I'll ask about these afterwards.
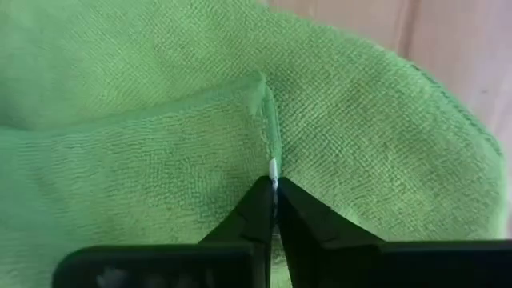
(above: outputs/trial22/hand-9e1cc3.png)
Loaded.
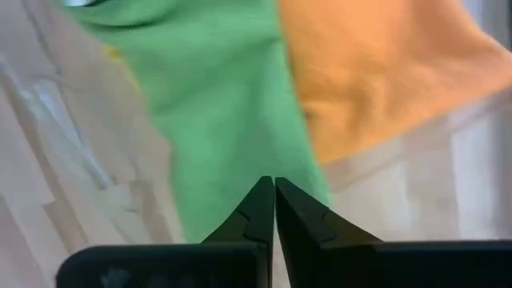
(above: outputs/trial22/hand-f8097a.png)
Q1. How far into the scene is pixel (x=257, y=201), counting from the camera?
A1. About 7.9 cm.

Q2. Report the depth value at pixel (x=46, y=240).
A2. About 24.7 cm.

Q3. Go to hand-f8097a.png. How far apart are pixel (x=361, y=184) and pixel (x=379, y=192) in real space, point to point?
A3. About 1.9 cm.

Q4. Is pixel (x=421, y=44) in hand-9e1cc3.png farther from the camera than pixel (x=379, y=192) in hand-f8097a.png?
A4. Nope.

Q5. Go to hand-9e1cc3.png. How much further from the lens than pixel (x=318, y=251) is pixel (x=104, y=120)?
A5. About 6.1 cm.

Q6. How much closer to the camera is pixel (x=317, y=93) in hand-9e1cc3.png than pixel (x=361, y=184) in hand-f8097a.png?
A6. 12.5 cm.

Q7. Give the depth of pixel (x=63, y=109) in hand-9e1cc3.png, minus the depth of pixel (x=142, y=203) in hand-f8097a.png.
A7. -11.1 cm.

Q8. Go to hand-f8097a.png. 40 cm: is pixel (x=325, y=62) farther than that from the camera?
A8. Nope.

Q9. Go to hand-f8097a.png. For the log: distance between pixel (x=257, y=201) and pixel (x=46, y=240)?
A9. About 27.3 cm.

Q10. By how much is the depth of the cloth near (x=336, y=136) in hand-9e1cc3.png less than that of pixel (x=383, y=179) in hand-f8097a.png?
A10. 12.5 cm.

